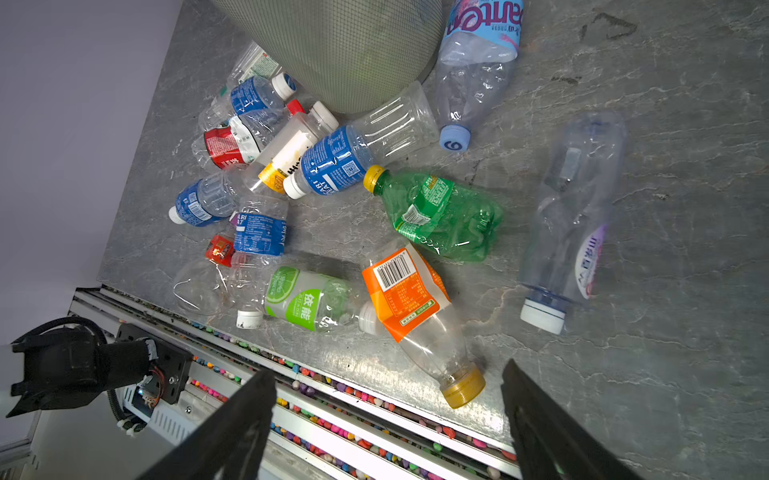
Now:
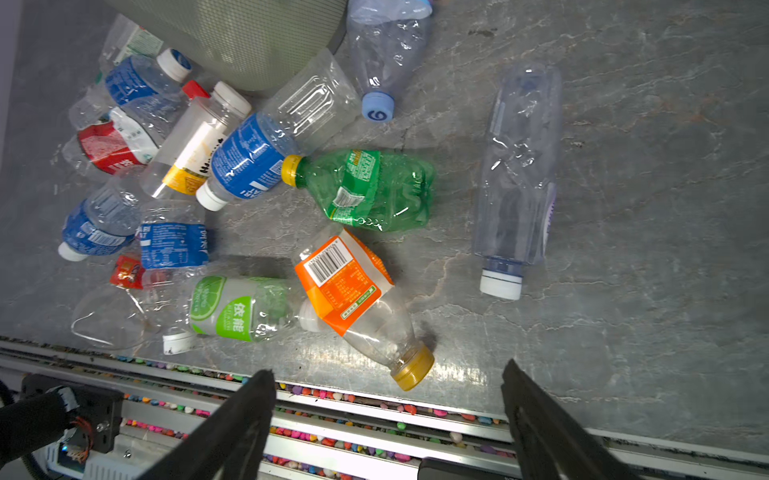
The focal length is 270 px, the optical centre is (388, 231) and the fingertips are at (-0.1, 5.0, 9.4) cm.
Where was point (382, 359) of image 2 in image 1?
[434, 372]
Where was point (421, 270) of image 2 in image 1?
[478, 295]
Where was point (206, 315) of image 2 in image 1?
[279, 300]
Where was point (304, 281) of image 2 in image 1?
[369, 284]
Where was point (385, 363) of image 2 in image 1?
[435, 377]
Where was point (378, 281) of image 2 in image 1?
[437, 296]
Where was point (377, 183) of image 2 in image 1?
[445, 209]
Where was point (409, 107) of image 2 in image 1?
[484, 141]
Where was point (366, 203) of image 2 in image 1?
[430, 225]
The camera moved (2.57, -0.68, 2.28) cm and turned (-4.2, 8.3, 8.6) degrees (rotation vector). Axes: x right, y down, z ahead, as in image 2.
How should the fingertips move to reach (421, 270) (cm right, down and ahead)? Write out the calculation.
Same point in image 1: (478, 295)
Lens distortion: small
Without the rotation = (478, 295) rotated by (4.2, -8.3, -8.6) degrees = (442, 262)
Disparity in x = 442 - 421 = 21 px
Pixels from centre = 442 - 388 = 54 px
Depth = (focal length * move right - pixels from centre * move ahead) / disparity = (270 * 2.57 - 54 * 2.28) / 21 = (693.9 - 123.12) / 21 = 570.78 / 21 = 27.2 cm
Right of the camera ≈ 3.3 cm
Down from the camera ≈ 3.7 cm
Offset = (right, down, depth) - fingertips = (3.3, 3.7, 27.2) - (-0.1, 5.0, 9.4) = (3.4, -1.3, 17.8) cm
If I closed now, would that point be between the fingertips? no
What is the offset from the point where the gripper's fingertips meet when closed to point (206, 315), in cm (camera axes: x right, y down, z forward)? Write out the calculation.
Same point in image 1: (279, 300)
Lens distortion: small
Without the rotation = (279, 300) rotated by (4.2, -8.3, -8.6) degrees = (244, 303)
Disparity in x = 244 - 206 = 38 px
Pixels from centre = 244 - 388 = -144 px
Depth = (focal length * move right - pixels from centre * move ahead) / disparity = (270 * 2.57 - (-144) * 2.28) / 38 = (693.9 - (-328.32)) / 38 = 1022.22 / 38 = 26.9 cm
Right of the camera ≈ -18.3 cm
Down from the camera ≈ 7.9 cm
Offset = (right, down, depth) - fingertips = (-18.3, 7.9, 26.9) - (-0.1, 5.0, 9.4) = (-18.2, 2.9, 17.5) cm
If I closed now, would that point be between the fingertips? no
